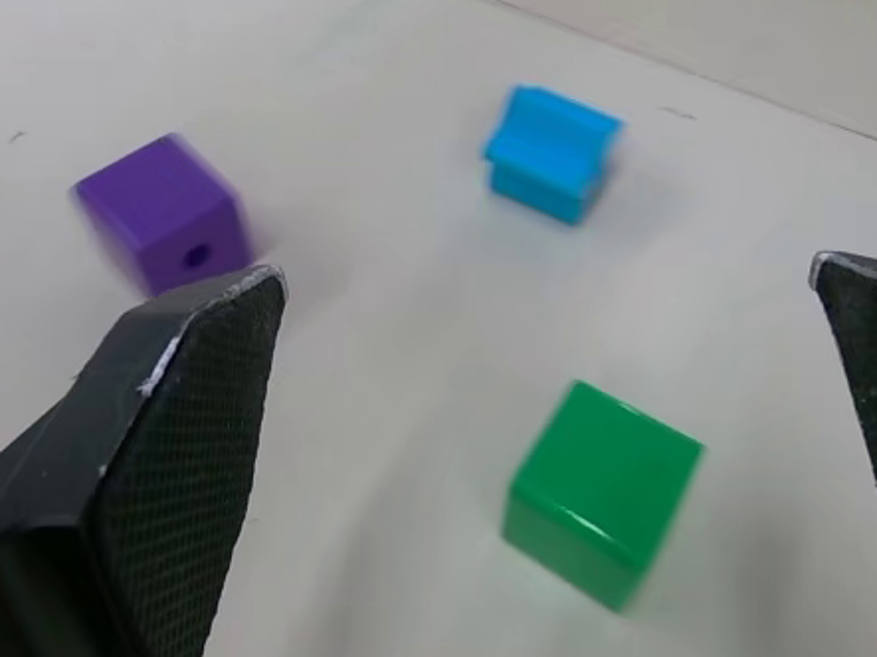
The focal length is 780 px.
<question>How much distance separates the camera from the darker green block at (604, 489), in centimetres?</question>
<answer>That's 14.2 cm.</answer>
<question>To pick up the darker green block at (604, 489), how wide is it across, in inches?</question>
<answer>About 1.1 in.</answer>
